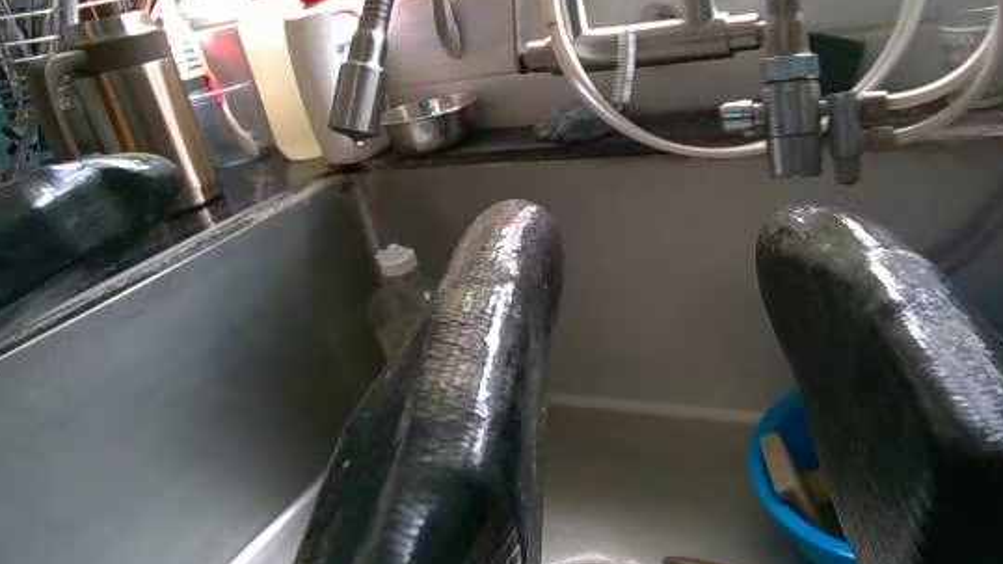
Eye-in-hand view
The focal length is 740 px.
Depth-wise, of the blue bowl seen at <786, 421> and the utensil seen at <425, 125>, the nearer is the blue bowl.
